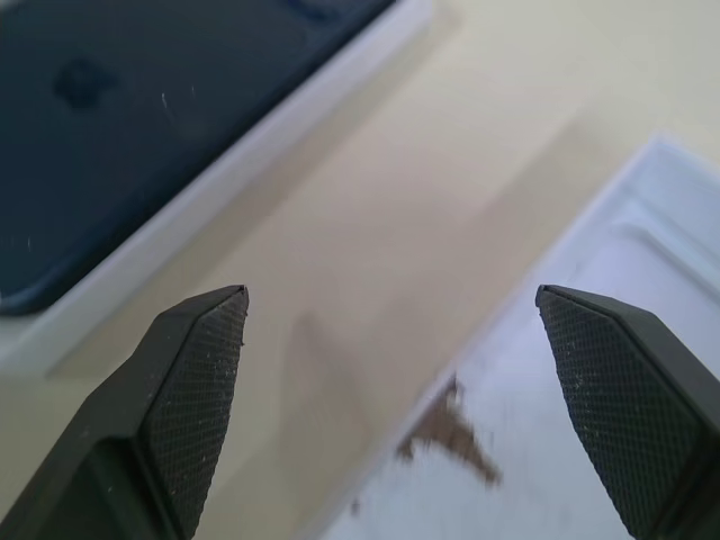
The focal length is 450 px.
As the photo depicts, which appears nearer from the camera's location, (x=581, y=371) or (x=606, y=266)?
(x=581, y=371)

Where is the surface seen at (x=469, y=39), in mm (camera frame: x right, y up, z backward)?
(47, 94, -180)

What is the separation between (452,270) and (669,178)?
0.077 metres

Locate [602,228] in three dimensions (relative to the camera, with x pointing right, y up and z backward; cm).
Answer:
(8.2, 1.3, -14.5)

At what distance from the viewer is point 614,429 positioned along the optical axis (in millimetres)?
74

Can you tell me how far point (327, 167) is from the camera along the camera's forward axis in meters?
0.152

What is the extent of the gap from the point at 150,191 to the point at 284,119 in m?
0.046

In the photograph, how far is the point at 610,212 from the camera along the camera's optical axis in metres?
0.147

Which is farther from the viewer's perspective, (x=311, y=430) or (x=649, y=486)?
(x=311, y=430)

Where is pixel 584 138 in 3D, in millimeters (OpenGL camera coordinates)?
(88, 50, -168)

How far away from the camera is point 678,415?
0.199ft

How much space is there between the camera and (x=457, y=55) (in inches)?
6.95

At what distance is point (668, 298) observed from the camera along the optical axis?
5.47 inches

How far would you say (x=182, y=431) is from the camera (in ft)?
0.215

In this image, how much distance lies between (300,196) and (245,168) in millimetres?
20

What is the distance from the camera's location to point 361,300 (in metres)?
0.135

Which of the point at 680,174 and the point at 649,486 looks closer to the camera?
the point at 649,486

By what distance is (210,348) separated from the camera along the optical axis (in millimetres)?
78

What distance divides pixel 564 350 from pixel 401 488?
59mm

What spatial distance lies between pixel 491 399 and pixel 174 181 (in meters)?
0.108
